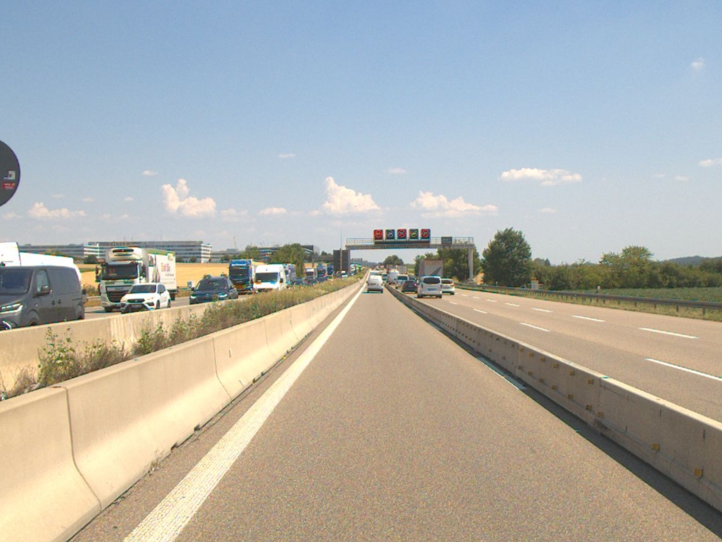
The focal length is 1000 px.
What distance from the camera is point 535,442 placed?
954cm

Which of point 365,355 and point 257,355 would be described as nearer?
point 257,355

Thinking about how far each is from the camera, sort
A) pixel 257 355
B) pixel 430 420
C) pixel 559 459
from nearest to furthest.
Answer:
pixel 559 459 < pixel 430 420 < pixel 257 355

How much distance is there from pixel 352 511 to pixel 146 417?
2.55 metres

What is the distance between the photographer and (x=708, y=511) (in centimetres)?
664

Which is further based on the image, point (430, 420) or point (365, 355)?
point (365, 355)

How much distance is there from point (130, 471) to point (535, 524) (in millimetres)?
2977

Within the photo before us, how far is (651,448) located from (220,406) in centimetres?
505

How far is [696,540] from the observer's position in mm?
5907

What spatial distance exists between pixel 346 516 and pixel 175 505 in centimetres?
122

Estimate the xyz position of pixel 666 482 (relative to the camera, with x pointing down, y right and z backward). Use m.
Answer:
(1.56, 2.37, -7.65)

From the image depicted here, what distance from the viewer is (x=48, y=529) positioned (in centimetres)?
548

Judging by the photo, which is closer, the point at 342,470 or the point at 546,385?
the point at 342,470

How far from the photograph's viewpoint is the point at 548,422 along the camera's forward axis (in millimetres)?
10834

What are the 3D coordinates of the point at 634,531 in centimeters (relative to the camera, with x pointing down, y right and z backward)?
(155, 170, -614)

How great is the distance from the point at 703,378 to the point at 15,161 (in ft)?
36.4

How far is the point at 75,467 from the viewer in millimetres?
6444

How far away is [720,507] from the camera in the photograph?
6819 mm

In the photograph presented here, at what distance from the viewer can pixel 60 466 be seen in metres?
6.13

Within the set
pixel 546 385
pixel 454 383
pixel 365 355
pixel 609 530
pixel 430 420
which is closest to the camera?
pixel 609 530

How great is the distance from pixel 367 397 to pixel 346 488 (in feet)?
19.1

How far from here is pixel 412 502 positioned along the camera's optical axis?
6.92 m

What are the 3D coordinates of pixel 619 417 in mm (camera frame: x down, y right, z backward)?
(1378, 2556, -9762)
